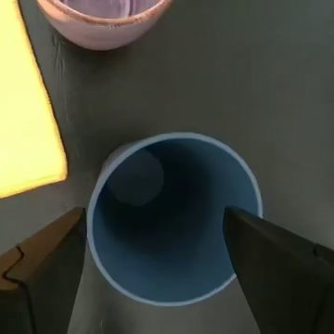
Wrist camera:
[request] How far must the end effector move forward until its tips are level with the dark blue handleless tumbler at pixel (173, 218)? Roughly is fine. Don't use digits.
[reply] ten centimetres
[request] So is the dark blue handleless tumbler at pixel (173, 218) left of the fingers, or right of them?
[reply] right
